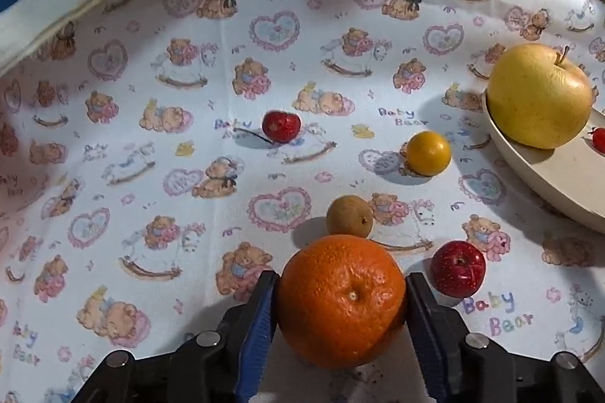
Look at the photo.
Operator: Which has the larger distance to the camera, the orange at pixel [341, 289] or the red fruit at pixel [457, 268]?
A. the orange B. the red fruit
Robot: B
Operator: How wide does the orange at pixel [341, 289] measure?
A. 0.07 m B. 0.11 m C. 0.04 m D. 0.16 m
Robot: C
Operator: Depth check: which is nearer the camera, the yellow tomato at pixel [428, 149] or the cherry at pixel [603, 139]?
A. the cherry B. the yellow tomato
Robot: B
